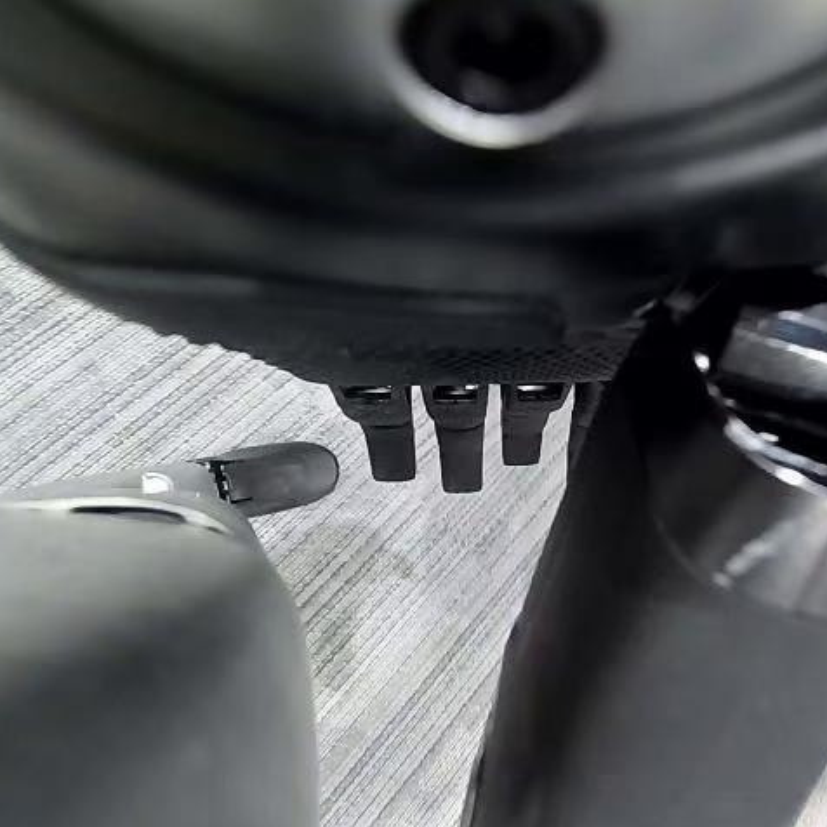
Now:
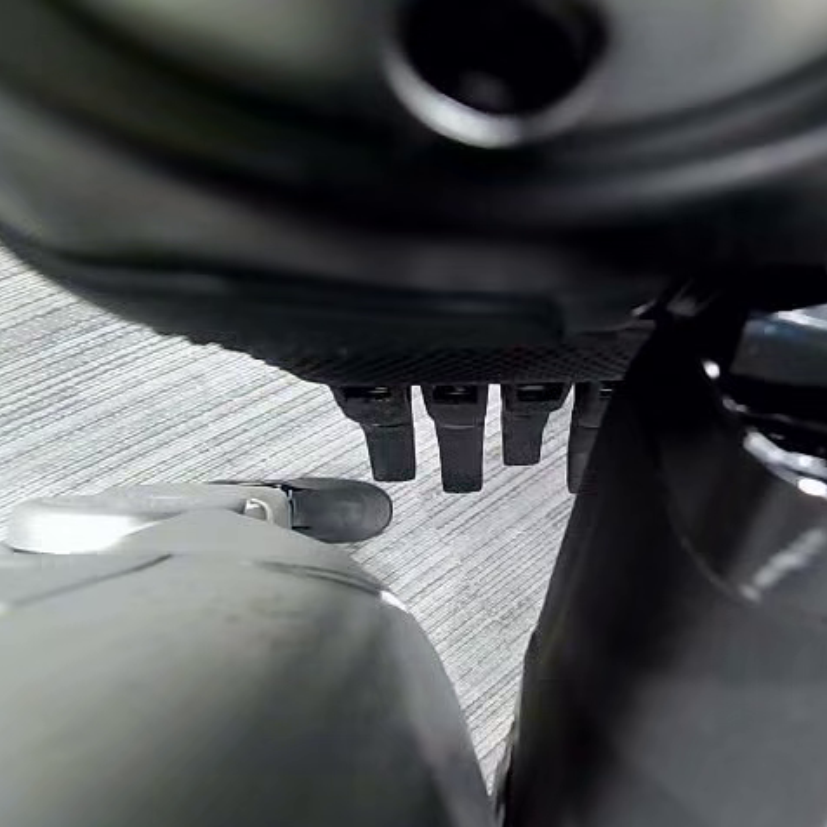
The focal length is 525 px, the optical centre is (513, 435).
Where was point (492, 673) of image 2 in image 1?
[480, 599]
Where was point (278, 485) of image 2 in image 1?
[207, 461]
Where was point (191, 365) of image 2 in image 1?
[81, 358]
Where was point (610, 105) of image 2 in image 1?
on the gripper
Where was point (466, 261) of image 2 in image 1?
on the gripper
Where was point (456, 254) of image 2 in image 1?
on the gripper
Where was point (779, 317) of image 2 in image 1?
moved
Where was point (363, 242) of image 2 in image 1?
on the gripper
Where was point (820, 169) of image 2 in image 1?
on the gripper
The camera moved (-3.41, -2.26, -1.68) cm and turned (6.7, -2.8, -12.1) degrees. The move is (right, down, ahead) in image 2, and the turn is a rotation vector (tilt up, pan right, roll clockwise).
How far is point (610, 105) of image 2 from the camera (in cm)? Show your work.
In image 1: it moves with the camera, so can't triangulate
Estimated depth ≈ 4.6 cm
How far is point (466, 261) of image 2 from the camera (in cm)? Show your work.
In image 1: it moves with the camera, so can't triangulate
Estimated depth ≈ 5.6 cm
